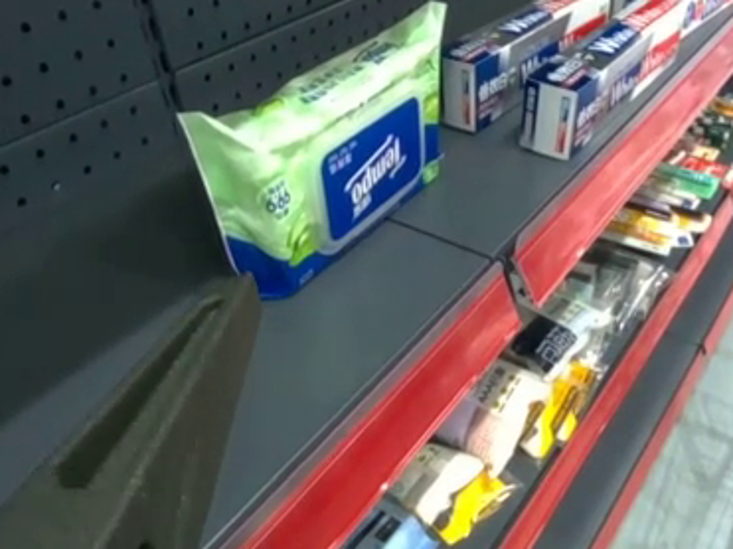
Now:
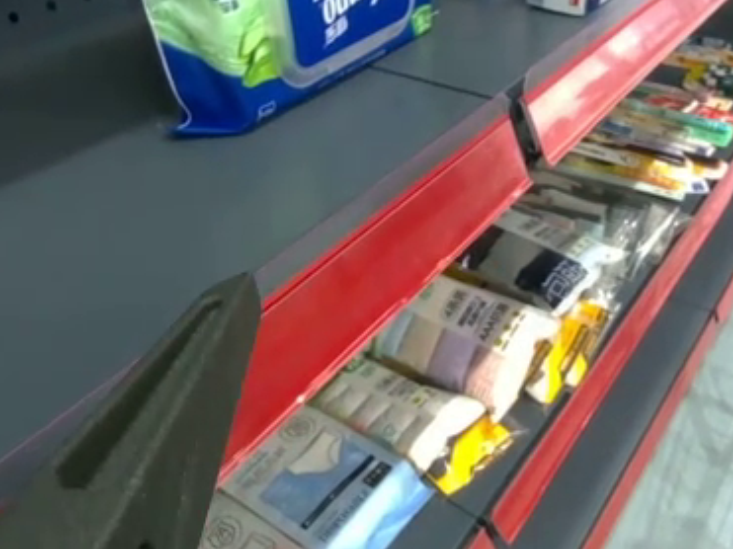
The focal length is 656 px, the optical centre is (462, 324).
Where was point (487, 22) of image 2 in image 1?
[485, 164]
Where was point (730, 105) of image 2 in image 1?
[715, 155]
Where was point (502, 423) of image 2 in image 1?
[500, 478]
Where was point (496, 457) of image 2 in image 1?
[494, 509]
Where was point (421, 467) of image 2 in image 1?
[427, 520]
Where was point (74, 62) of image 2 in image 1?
[133, 201]
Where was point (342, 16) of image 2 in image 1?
[367, 194]
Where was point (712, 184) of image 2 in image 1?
[696, 237]
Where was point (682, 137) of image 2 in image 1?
[670, 189]
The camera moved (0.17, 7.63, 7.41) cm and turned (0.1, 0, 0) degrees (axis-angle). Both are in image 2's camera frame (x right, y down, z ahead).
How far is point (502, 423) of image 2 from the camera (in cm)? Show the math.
In image 1: (500, 478)
Lens distortion: small
Without the rotation = (500, 478) rotated by (-0.1, 0, 0) degrees = (500, 479)
Shift in y = 479 − 423 = 56 px
Pixels from centre = 479 − 324 = 155 px
Depth = (focal length × move down − pixels from centre × move ahead) ÷ shift = (656 × 7.63 − 155 × 7.41) ÷ 56 = (5005.28 − 1148.55) ÷ 56 = 3856.73 ÷ 56 = 68.9 cm
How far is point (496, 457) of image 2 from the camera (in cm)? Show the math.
In image 1: (494, 509)
Lens distortion: small
Without the rotation = (494, 509) rotated by (-0.1, 0, 0) degrees = (494, 510)
Shift in y = 510 − 457 = 53 px
Pixels from centre = 510 − 324 = 186 px
Depth = (focal length × move down − pixels from centre × move ahead) ÷ shift = (656 × 7.63 − 186 × 7.41) ÷ 53 = (5005.28 − 1378.26) ÷ 53 = 3627.02 ÷ 53 = 68.4 cm
